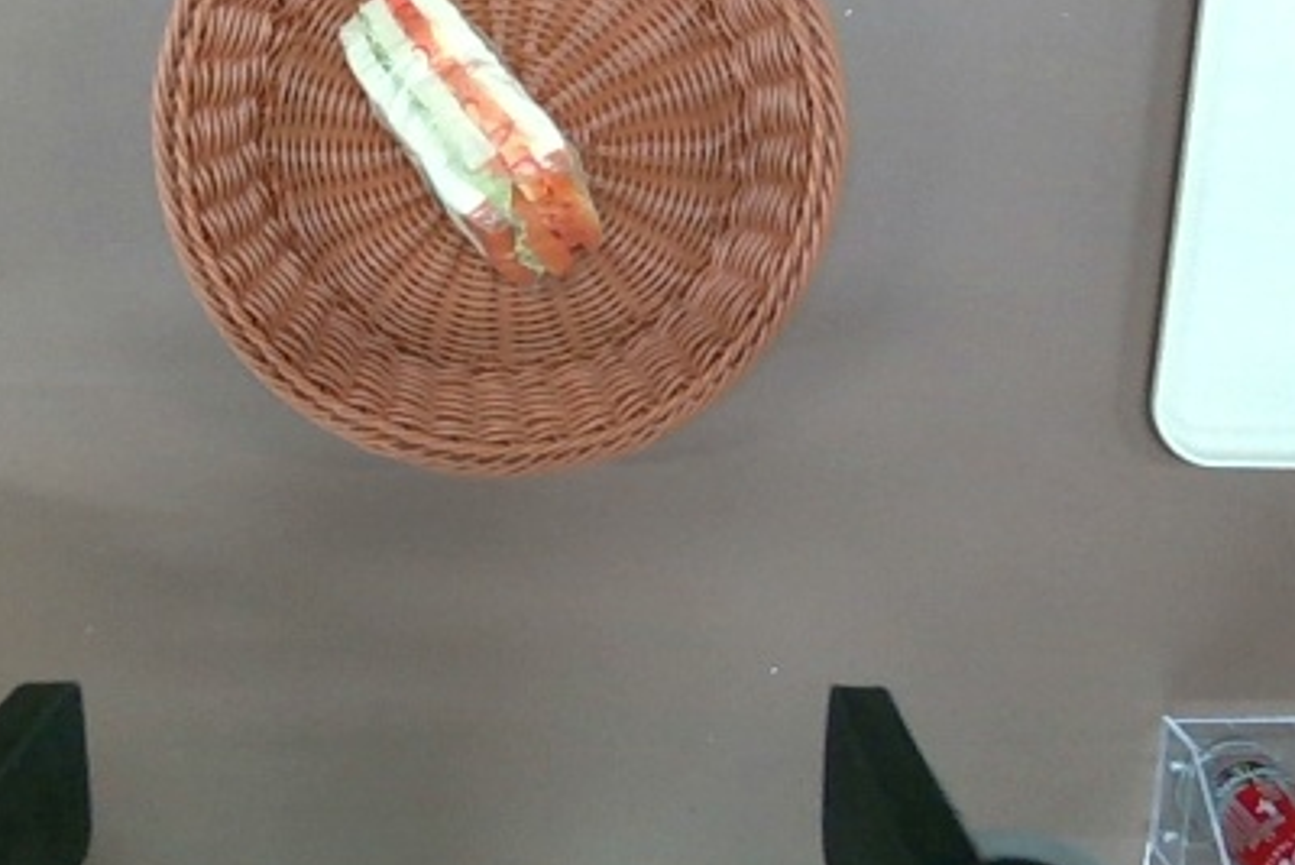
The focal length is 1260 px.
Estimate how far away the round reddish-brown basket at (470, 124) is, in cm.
53.1
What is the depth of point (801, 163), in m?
0.54
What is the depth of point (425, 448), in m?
0.56
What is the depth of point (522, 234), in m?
0.48
